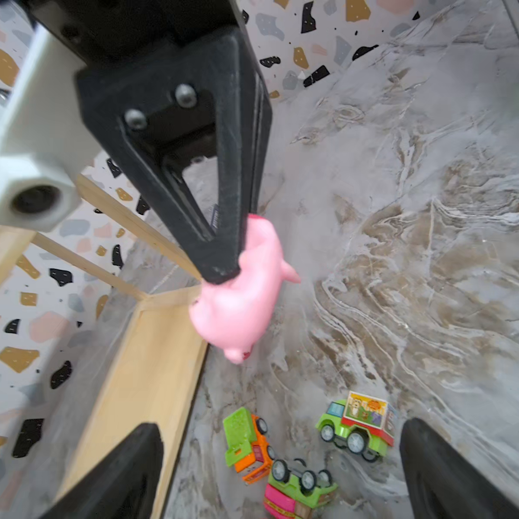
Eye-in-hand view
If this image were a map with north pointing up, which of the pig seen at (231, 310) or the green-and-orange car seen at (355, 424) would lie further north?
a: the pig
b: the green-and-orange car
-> a
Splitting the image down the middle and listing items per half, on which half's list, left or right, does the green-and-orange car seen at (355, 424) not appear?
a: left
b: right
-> a
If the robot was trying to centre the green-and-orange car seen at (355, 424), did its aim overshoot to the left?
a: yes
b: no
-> a
